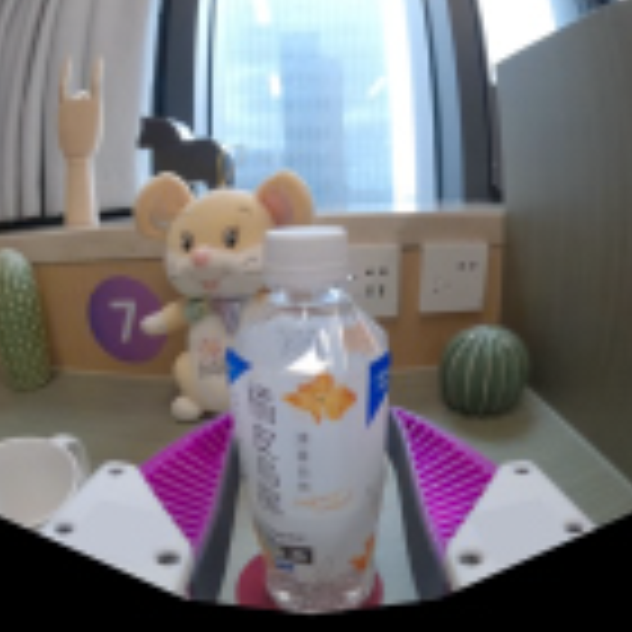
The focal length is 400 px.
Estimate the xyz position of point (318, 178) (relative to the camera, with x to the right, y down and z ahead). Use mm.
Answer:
(7, -382, 1055)

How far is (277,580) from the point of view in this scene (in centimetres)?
17.5

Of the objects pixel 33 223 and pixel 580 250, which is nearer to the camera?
pixel 580 250

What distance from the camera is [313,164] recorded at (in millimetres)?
1041

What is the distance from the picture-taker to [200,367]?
38.6 cm

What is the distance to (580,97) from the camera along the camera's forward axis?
25.8 cm

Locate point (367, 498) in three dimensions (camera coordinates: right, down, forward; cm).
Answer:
(2.2, 7.8, 15.4)

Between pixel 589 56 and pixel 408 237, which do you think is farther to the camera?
pixel 408 237

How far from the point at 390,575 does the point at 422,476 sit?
0.543ft

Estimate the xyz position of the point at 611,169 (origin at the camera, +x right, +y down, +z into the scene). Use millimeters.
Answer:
(253, -112, 246)

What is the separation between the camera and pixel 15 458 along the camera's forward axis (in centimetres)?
19.5

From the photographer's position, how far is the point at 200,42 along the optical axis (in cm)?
82.5

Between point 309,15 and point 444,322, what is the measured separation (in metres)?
0.97

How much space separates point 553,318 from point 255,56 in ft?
3.31

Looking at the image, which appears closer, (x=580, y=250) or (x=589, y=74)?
(x=589, y=74)

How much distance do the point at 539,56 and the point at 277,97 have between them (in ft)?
2.72

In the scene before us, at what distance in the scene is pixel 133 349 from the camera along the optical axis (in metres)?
0.48

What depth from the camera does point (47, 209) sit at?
0.68m

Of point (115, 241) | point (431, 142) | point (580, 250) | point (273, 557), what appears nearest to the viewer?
point (273, 557)

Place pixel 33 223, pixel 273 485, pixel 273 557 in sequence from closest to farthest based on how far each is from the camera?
1. pixel 273 485
2. pixel 273 557
3. pixel 33 223

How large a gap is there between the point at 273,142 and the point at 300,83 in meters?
0.19

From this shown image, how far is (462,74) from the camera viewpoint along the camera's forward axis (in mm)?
858

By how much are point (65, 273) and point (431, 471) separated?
1.680 ft
